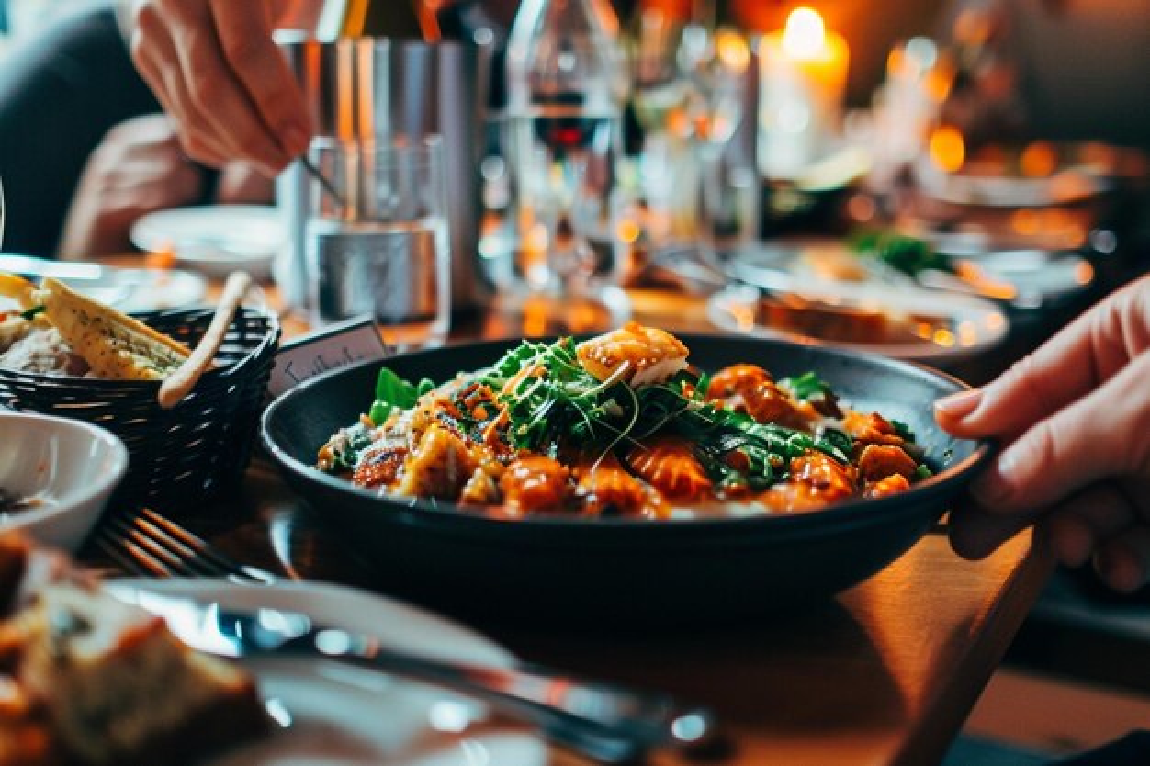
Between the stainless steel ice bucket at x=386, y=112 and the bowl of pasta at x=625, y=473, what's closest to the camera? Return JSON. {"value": "bowl of pasta"}
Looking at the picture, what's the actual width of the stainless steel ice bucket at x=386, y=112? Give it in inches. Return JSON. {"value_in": 5.4}
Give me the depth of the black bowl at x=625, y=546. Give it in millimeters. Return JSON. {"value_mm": 682}
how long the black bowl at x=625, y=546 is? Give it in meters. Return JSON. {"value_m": 0.248}
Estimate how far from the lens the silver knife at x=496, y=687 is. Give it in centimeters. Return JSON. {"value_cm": 63.2}
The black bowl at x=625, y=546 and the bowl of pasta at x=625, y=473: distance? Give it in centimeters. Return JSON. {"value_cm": 8.3}
